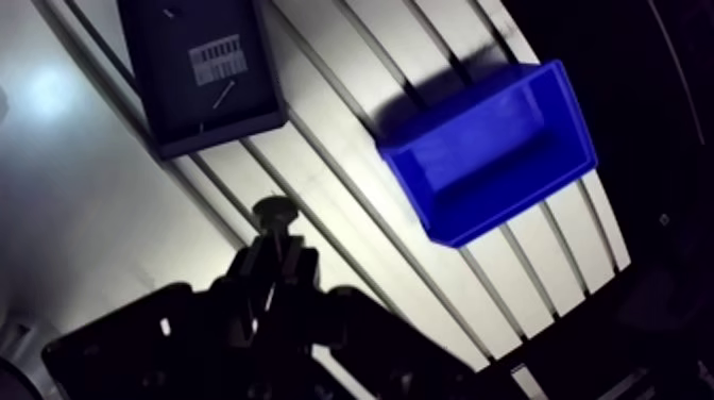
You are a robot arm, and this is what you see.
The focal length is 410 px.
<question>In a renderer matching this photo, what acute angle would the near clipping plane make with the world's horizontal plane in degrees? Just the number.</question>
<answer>19</answer>
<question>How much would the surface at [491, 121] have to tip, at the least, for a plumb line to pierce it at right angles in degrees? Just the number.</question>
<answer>1</answer>
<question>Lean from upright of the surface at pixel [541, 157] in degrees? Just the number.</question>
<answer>8</answer>
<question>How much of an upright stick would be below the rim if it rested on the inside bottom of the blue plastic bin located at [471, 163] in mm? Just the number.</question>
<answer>70</answer>
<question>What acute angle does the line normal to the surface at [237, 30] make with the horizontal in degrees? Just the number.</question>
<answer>89</answer>
